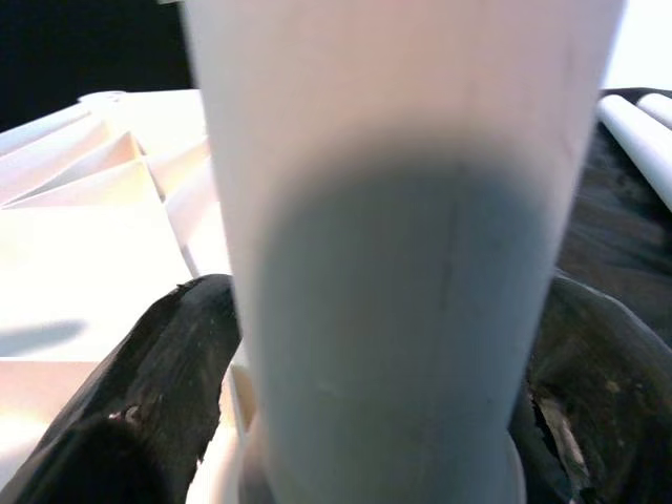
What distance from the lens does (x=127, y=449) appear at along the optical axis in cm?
5.7

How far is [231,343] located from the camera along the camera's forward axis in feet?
0.271

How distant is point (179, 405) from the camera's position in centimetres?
6.7

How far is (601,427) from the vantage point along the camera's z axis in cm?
6.5

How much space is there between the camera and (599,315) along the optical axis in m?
0.066

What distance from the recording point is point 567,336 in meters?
0.071

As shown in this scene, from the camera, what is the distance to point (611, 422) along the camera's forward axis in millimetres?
63

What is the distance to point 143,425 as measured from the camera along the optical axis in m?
0.058

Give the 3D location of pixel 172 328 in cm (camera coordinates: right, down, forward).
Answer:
(-2.6, 1.3, 6.7)

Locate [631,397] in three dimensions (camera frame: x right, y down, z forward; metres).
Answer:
(0.042, 0.021, 0.060)

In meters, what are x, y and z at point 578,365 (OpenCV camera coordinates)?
(0.040, 0.019, 0.070)

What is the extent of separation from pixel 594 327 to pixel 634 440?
0.016m

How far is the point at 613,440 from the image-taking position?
0.204ft
